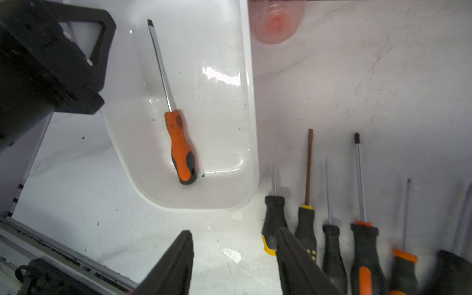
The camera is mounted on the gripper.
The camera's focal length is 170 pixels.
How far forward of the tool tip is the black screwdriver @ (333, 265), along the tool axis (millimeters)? That'd be 44 millimeters.
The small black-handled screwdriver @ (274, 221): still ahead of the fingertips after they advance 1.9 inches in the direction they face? Yep.
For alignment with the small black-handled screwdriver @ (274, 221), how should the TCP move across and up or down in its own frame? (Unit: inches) Move 2 inches to the right and 3 inches down.
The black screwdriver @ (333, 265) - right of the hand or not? Yep.
